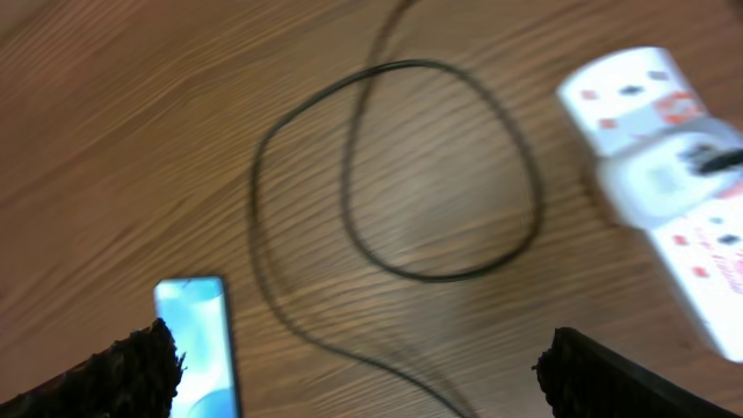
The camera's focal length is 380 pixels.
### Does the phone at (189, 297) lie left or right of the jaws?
left

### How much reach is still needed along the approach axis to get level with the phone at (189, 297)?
approximately 8.1 inches

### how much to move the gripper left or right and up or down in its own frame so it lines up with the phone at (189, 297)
left 6.5 inches; down 5.8 inches

